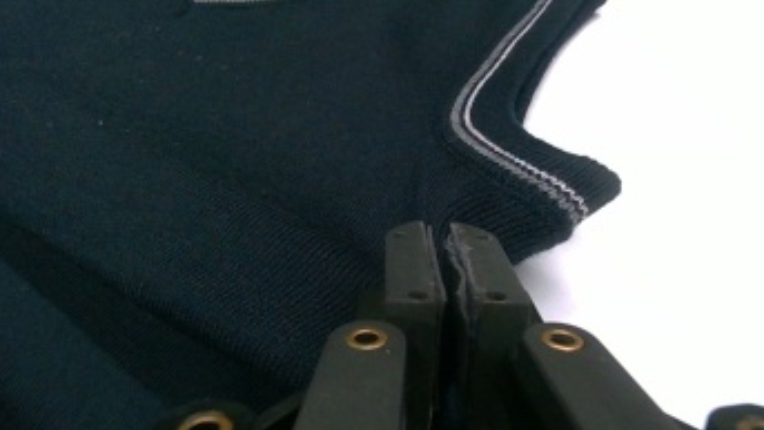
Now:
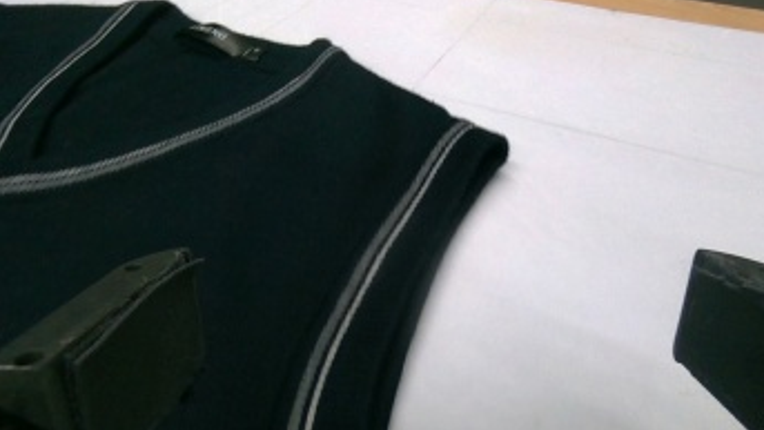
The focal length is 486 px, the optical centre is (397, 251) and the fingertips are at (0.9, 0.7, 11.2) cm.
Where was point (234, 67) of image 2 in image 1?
out of view
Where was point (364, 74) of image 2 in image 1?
out of view
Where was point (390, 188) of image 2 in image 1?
[515, 10]
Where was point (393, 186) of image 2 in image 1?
[516, 9]
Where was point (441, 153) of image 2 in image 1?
out of view
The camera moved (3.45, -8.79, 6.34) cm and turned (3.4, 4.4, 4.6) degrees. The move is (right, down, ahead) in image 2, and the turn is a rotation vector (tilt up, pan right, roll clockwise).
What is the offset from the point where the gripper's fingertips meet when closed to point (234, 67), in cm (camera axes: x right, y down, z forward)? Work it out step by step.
Same point in image 1: out of view, so can't triangulate
Estimated depth ≈ 26.5 cm
Right of the camera = (x − centre x) × depth ÷ focal length = (234 − 397) × 26.5 ÷ 486 = -8.9 cm
Down from the camera = (y − centre y) × depth ÷ focal length = (67 − 251) × 26.5 ÷ 486 = -10.0 cm
From the fingertips = (right, down, depth) − fingertips = (-8.9, -10.0, 26.5) − (0.9, 0.7, 11.2) = (-9.8, -10.7, 15.3) cm
Between the fingers? no
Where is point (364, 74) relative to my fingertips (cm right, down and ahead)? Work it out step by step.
Same point in image 1: out of view, so can't triangulate
Estimated depth ≈ 25.5 cm
Right of the camera = (x − centre x) × depth ÷ focal length = (364 − 397) × 25.5 ÷ 486 = -1.7 cm
Down from the camera = (y − centre y) × depth ÷ focal length = (74 − 251) × 25.5 ÷ 486 = -9.3 cm
From the fingertips = (right, down, depth) − fingertips = (-1.7, -9.3, 25.5) − (0.9, 0.7, 11.2) = (-2.6, -10.0, 14.3) cm
Between the fingers? no
